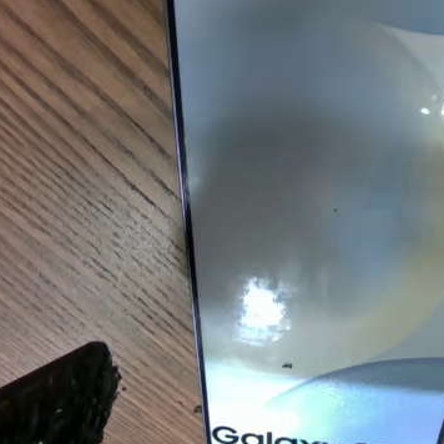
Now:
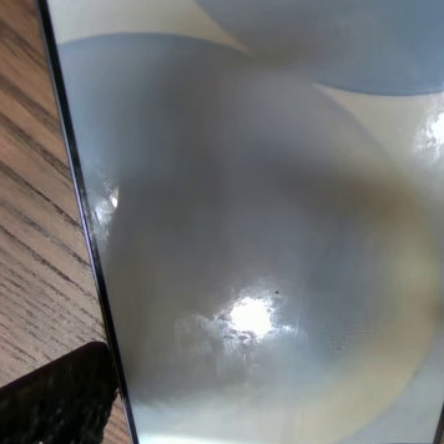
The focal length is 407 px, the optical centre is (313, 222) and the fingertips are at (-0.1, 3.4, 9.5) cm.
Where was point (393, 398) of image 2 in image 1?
[429, 313]
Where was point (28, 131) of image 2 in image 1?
[132, 69]
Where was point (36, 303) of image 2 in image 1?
[123, 225]
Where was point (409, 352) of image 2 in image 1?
out of view
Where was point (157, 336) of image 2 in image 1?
[229, 249]
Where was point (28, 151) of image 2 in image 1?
[131, 86]
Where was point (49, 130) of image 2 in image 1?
[150, 68]
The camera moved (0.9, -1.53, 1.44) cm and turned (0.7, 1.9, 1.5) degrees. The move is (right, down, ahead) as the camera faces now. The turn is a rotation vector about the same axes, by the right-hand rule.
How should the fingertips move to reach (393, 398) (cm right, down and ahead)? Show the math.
Same point in image 1: (429, 313)
Lens distortion: small
Without the rotation = (429, 313) rotated by (-0.7, -1.9, -1.5) degrees = (417, 315)
Shift in y = 315 - 398 = -83 px
Pixels from centre = 315 - 222 = 93 px
Depth = (focal length * move down - pixels from centre * move ahead) / shift = (407 * (-1.53) - 93 * 1.44) / (-83) = (-622.71 - 133.92) / (-83) = -756.63 / (-83) = 9.1 cm
Right of the camera = (x - centre x) * depth / focal length = (393 - 313) * 9.1 / 407 = 1.8 cm
Down from the camera = (y - centre y) * depth / focal length = (398 - 222) * 9.1 / 407 = 3.9 cm
From the fingertips = (right, down, depth) - fingertips = (1.8, 3.9, 9.1) - (-0.1, 3.4, 9.5) = (1.9, 0.5, -0.4) cm
Would the fingertips close on that exact spot? yes
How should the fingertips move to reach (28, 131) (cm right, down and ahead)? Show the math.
Same point in image 1: (132, 69)
Lens distortion: small
Without the rotation = (132, 69) rotated by (-0.7, -1.9, -1.5) degrees = (112, 77)
Shift in x = 112 - 28 = 84 px
Pixels from centre = 112 - 313 = -201 px
Depth = (focal length * move right - pixels from centre * move ahead) / shift = (407 * 0.9 - (-201) * 1.44) / 84 = (366.3 - (-289.44)) / 84 = 655.74 / 84 = 7.8 cm
Right of the camera = (x - centre x) * depth / focal length = (28 - 313) * 7.8 / 407 = -5.5 cm
Down from the camera = (y - centre y) * depth / focal length = (131 - 222) * 7.8 / 407 = -1.7 cm
From the fingertips = (right, down, depth) - fingertips = (-5.5, -1.7, 7.8) - (-0.1, 3.4, 9.5) = (-5.4, -5.1, -1.7) cm
Would the fingertips close on that exact spot? no
